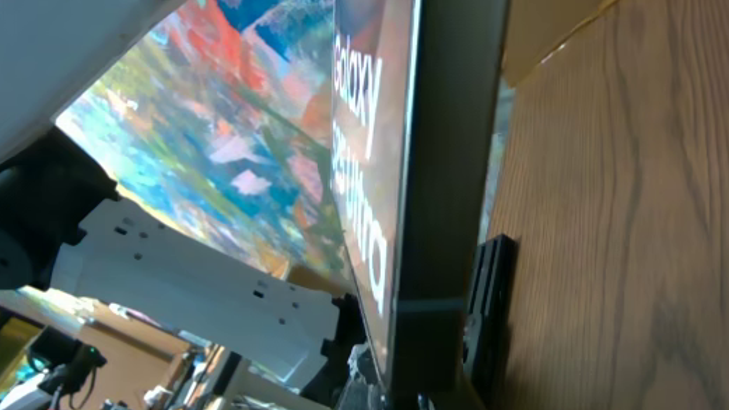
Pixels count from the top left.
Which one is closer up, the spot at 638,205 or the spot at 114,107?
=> The spot at 638,205.
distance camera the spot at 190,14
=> 36.2 inches.
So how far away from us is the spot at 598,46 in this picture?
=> 22.9 inches.
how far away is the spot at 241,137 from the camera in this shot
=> 46.5 inches.
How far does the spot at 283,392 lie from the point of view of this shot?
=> 56.0 inches.
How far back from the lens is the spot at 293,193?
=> 51.5 inches.
